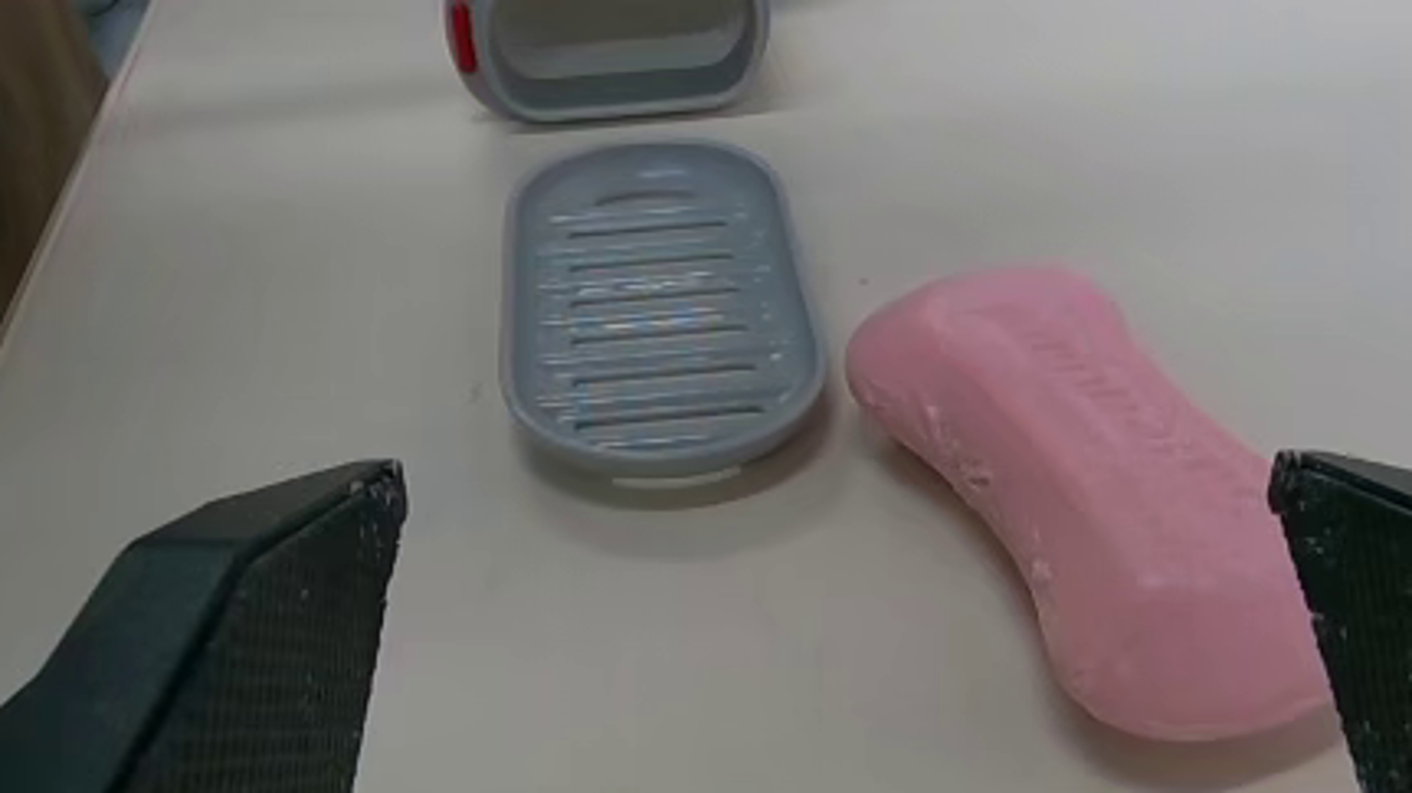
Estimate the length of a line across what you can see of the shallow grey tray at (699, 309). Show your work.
True size ≈ 5.2 cm
Edge pixels: (506, 309), (807, 309)
Size in pixels = 807 - 506 = 301 px
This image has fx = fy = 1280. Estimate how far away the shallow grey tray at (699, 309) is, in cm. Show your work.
Depth = focal length * true size / size in pixels = 1280 * 5.2 / 301 = 22.1 cm
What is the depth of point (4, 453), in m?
0.216
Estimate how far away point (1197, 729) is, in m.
0.148
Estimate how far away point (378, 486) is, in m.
0.096
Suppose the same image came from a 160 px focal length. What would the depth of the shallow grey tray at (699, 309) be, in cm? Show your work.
Depth = focal length * true size / size in pixels = 160 * 5.2 / 301 = 2.8 cm
